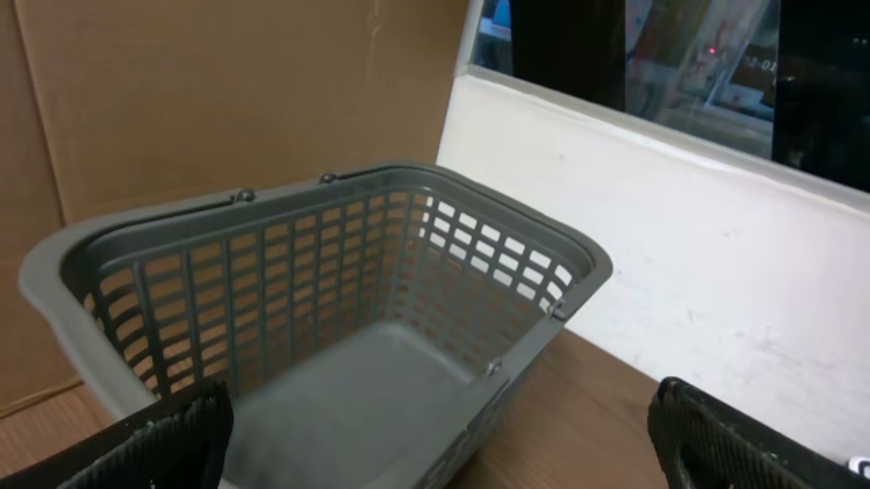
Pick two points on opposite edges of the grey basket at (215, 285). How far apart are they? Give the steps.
True size ≈ 32.4 cm
Opposite edges: (52, 326), (562, 326)
Apparent size = 562 - 52 = 510 px
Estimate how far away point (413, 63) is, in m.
0.693
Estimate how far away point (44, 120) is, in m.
0.374
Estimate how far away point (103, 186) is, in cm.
43.3
